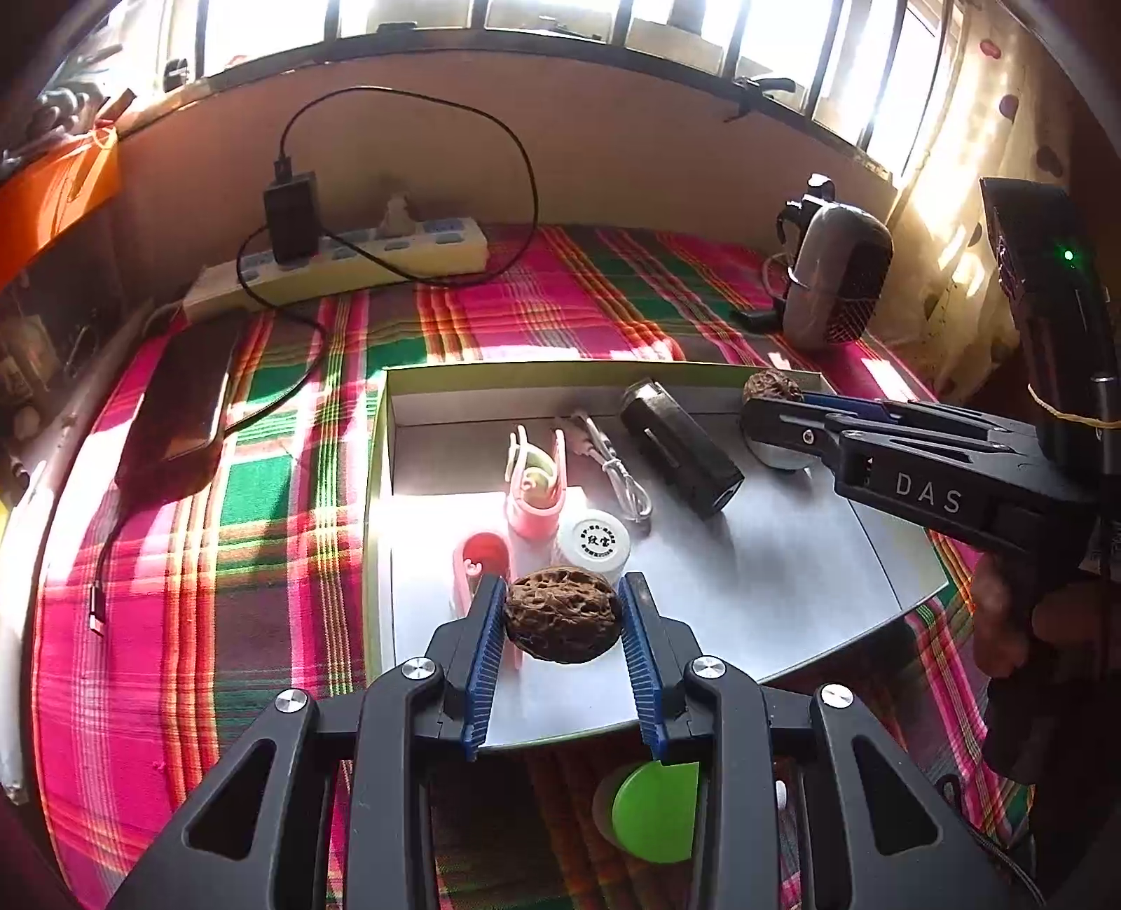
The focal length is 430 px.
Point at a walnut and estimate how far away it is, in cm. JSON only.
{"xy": [562, 611], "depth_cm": 10.3}
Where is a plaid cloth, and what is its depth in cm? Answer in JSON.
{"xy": [235, 586], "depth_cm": 13.4}
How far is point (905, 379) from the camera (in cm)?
34.2
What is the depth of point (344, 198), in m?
0.316
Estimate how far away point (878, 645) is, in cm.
15.3
